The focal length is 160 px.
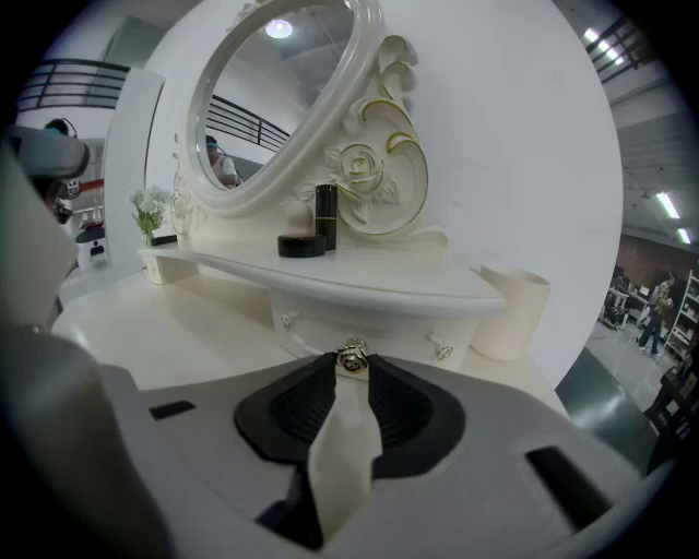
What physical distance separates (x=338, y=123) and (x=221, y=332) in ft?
1.01

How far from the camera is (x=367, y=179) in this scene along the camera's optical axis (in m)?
0.17

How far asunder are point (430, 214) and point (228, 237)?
1.222 ft

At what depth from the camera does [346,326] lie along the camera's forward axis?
12.0 cm

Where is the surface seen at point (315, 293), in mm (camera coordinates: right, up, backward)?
(-22, -10, -97)

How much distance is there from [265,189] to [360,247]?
0.17m

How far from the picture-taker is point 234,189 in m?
0.24

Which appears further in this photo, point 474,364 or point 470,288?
point 474,364

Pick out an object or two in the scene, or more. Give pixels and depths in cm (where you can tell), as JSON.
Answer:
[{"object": "small drawer", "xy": [376, 329], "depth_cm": 11.9}, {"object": "cream cup", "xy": [510, 312]}, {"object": "black round compact", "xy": [301, 247], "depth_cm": 15.1}, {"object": "black lipstick tube", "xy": [327, 217], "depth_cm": 17.8}, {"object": "gold rose-shaped knob", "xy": [352, 356]}]

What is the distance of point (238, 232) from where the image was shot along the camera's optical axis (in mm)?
281

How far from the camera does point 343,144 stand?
18.1 centimetres

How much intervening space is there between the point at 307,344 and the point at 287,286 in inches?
2.40

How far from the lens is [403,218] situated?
191 millimetres

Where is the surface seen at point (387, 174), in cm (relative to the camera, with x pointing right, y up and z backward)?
(4.2, 12.3, -17.6)

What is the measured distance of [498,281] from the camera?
0.408 feet

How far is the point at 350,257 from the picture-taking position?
0.16m

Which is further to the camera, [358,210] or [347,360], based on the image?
[358,210]
